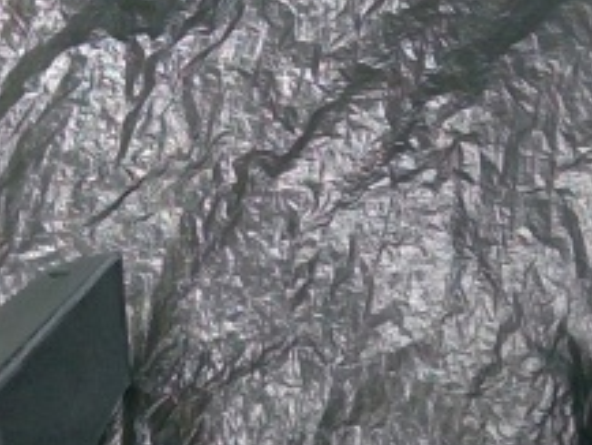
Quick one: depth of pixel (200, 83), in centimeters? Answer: 13.4 cm
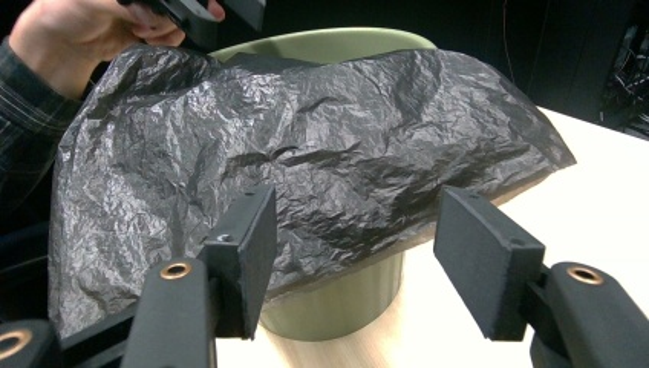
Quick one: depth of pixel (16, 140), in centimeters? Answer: 29.1 cm
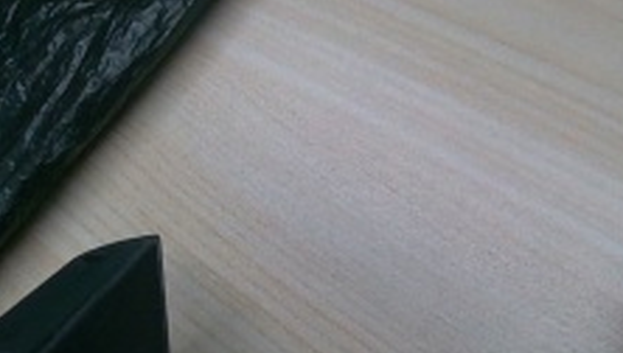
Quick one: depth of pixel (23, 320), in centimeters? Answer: 6.8 cm
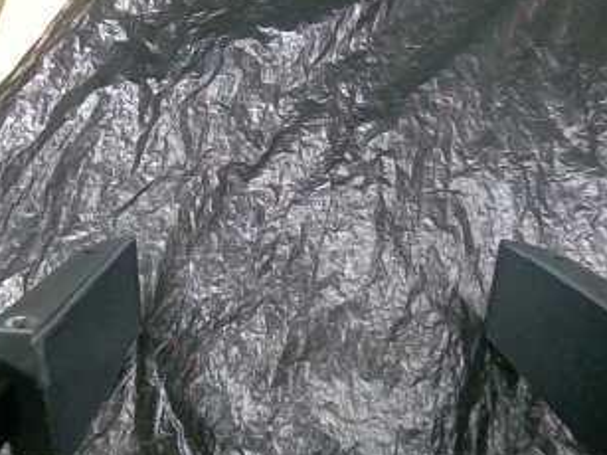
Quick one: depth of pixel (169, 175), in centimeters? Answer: 12.0 cm
